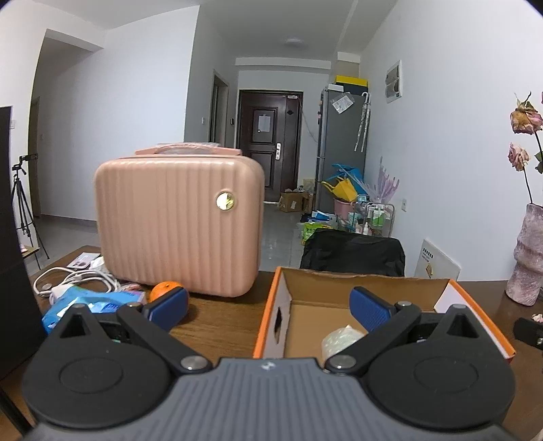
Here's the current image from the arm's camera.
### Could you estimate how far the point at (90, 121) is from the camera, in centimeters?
around 240.8 cm

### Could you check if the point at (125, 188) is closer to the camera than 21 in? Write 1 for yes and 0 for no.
1

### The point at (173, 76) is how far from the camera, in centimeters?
around 223.0 cm

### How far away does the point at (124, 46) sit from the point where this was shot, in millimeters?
around 2113 mm

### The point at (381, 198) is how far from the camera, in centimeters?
around 215.9 cm

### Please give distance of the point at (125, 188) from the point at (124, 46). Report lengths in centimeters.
around 315.1 cm

